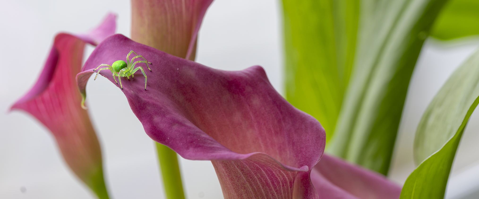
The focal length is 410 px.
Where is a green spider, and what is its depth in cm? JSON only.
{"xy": [125, 68], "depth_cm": 10.7}
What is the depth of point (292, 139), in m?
0.125
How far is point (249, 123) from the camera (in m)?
0.123
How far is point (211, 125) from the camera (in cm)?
11.7
